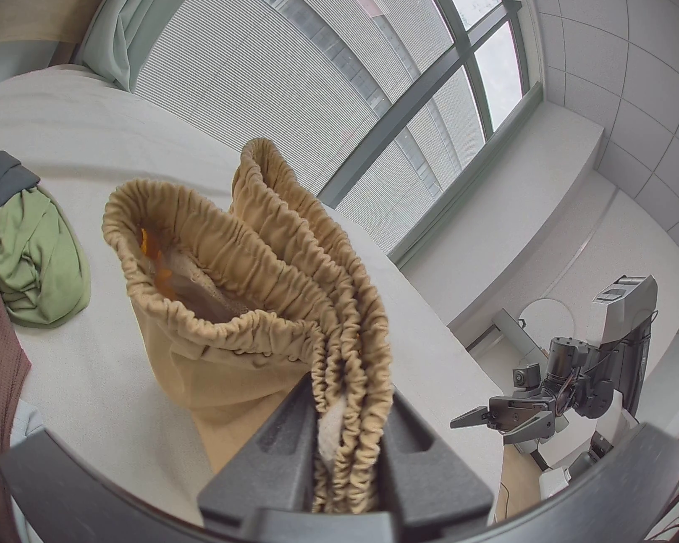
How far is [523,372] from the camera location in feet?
0.74

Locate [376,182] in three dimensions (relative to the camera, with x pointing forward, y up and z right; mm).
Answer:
(1515, 655, 276)

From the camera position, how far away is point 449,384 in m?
0.52

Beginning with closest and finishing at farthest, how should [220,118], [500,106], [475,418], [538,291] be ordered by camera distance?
[475,418] < [220,118] < [500,106] < [538,291]

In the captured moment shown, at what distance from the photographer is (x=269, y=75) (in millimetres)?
766

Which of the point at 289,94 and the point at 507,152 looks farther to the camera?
the point at 507,152

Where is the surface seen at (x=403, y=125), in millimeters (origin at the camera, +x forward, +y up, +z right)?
(1214, 953, 420)

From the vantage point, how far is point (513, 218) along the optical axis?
1.61 meters

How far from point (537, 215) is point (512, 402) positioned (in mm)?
2093

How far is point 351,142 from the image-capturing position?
126.5 cm

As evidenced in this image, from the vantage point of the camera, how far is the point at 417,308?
0.92 meters

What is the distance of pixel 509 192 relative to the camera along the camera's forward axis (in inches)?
64.42

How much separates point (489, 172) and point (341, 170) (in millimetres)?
1540

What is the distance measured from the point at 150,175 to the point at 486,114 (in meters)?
2.54

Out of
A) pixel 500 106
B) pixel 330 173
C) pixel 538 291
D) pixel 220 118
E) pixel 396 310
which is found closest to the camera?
pixel 396 310

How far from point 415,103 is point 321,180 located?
2.677ft

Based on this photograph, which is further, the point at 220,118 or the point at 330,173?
the point at 330,173

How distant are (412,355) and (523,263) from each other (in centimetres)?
238.6

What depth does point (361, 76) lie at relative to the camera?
97.6 centimetres

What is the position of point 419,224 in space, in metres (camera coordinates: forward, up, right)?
(1.967, 0.439, 0.759)

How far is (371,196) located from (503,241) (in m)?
1.27

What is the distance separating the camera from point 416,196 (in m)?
1.81

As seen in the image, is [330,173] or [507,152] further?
[507,152]
